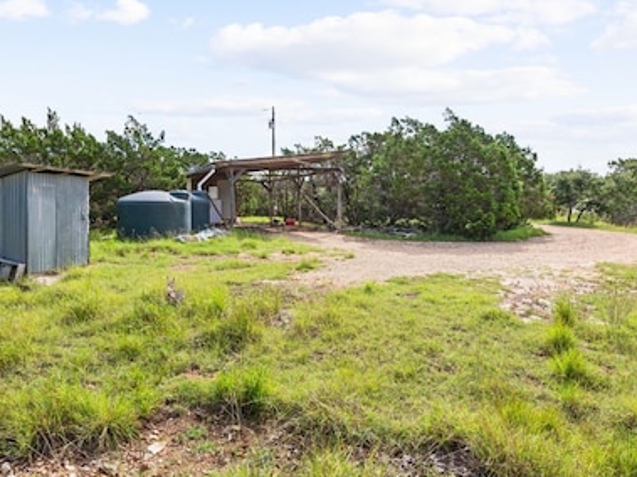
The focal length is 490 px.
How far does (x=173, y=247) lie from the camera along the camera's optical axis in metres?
11.4

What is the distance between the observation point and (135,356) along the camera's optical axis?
4.40 m

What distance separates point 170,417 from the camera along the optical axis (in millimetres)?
3536

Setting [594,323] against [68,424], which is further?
[594,323]

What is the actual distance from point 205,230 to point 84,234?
17.6 ft

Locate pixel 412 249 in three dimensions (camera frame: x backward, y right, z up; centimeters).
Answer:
(-1215, 228, -24)

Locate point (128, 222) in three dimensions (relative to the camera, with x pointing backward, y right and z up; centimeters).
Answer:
(-1334, -519, 45)

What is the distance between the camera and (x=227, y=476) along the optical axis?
2690 mm

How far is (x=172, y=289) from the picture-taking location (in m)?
5.79

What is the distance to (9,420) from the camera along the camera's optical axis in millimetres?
3249

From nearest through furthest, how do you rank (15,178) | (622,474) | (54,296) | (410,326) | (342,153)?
(622,474) → (410,326) → (54,296) → (15,178) → (342,153)

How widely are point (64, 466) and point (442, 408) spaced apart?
2.38 meters

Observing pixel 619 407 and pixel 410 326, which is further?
pixel 410 326

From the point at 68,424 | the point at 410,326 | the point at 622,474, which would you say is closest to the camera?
the point at 622,474

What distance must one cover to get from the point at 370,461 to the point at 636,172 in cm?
2461

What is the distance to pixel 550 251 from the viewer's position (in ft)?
39.1

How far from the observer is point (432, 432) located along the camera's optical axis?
124 inches

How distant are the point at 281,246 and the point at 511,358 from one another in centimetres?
833

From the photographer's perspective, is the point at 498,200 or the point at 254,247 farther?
the point at 498,200

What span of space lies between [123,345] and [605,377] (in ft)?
13.2

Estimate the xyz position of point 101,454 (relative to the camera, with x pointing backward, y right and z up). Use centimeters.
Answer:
(-314, -136, -134)

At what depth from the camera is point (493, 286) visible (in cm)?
721

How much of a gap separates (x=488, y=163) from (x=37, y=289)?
1231cm
